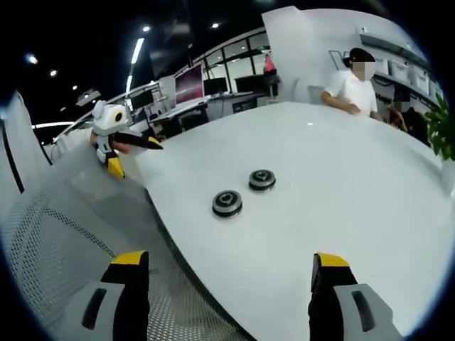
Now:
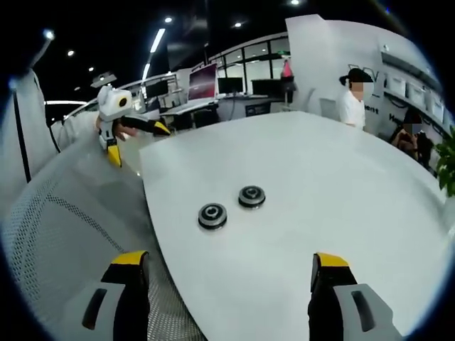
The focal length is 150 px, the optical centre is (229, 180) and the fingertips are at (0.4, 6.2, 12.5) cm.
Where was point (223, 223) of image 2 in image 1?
[238, 209]
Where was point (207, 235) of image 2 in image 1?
[223, 223]
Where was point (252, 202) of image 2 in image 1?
[263, 184]
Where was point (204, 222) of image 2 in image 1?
[219, 209]
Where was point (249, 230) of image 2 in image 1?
[266, 211]
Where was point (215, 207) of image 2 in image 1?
[229, 193]
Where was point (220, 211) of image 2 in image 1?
[234, 197]
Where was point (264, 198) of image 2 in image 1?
[274, 180]
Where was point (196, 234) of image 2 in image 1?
[212, 222]
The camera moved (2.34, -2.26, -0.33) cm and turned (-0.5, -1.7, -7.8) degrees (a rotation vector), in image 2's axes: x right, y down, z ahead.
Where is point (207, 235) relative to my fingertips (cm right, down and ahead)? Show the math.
Same point in image 1: (223, 223)
Lens distortion: too large to triangulate
Estimated depth: about 20.2 cm
Right of the camera: about -3.2 cm
Down from the camera: about 7.8 cm
From the fingertips = (right, down, depth) - fingertips = (-3.2, 7.8, 20.2) - (0.4, 6.2, 12.5) = (-3.6, 1.6, 7.7) cm
Between the fingers? no
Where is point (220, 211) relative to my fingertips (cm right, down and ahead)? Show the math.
Same point in image 1: (234, 197)
Lens distortion: small
Without the rotation = (234, 197) rotated by (0.5, 1.7, 7.8) degrees = (236, 197)
Shift in x = 236 - 220 = 16 px
Pixels from centre = 236 - 229 = 7 px
Depth = (focal length * move right - pixels from centre * move ahead) / shift = (150 * 2.34 - 7 * (-0.33)) / 16 = (351 - (-2.31)) / 16 = 353.31 / 16 = 22.1 cm
Right of the camera = (x - centre x) * depth / focal length = (220 - 229) * 22.1 / 150 = -1.3 cm
Down from the camera = (y - centre y) * depth / focal length = (211 - 180) * 22.1 / 150 = 4.6 cm
From the fingertips = (right, down, depth) - fingertips = (-1.3, 4.6, 22.1) - (0.4, 6.2, 12.5) = (-1.7, -1.6, 9.6) cm
Between the fingers? no
